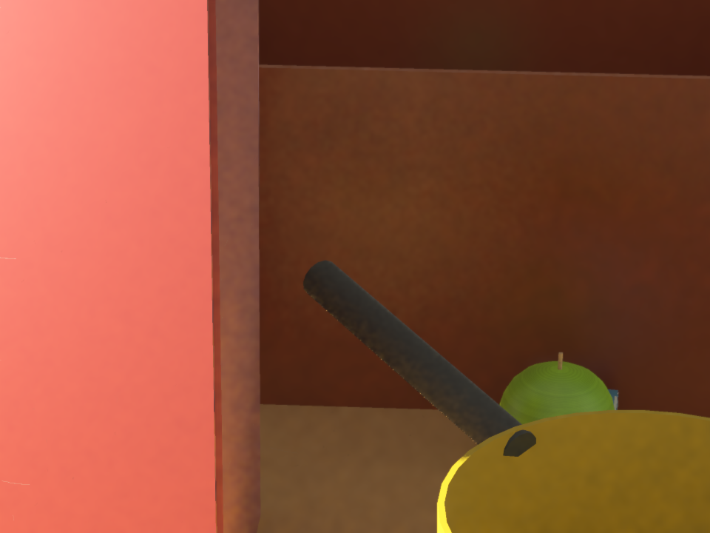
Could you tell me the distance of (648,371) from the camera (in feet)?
3.836

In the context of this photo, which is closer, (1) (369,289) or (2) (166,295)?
(2) (166,295)

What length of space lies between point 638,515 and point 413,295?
25.1 centimetres

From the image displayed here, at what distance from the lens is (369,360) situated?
1174mm

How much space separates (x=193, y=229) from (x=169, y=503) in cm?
13.9

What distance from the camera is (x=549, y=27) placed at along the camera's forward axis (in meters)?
1.348

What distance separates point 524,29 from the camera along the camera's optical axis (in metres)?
1.349

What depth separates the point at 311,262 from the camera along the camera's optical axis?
114.9 centimetres

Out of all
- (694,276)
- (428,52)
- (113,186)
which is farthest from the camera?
(428,52)

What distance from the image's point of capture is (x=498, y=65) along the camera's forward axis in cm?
136.0

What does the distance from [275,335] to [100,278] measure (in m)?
0.336

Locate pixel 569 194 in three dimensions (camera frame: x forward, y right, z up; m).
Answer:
(1.126, 0.127, 0.043)

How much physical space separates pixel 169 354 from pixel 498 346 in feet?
1.170

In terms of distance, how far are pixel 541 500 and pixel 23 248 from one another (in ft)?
0.948

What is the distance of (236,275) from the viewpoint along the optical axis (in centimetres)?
90.4

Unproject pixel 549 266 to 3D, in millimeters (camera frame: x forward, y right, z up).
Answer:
(1144, 118, 0)

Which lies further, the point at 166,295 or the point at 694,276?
the point at 694,276

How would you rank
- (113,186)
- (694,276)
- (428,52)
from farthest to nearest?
(428,52)
(694,276)
(113,186)

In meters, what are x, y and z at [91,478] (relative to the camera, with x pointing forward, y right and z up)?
(0.882, -0.123, -0.099)

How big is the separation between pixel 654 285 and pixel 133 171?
431 millimetres

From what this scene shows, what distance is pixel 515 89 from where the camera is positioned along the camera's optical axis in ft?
3.615

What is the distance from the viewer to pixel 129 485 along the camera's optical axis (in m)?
0.882

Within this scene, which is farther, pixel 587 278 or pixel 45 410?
pixel 587 278
